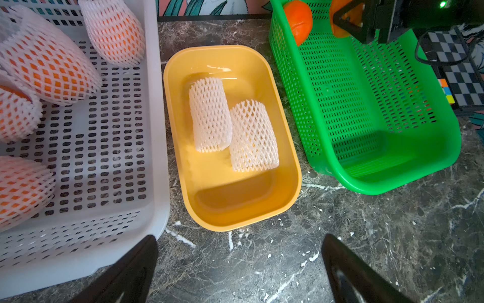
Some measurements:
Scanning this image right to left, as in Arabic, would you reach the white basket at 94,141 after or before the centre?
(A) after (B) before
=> (A) after
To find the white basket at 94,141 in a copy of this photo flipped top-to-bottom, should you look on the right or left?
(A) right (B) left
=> (B) left
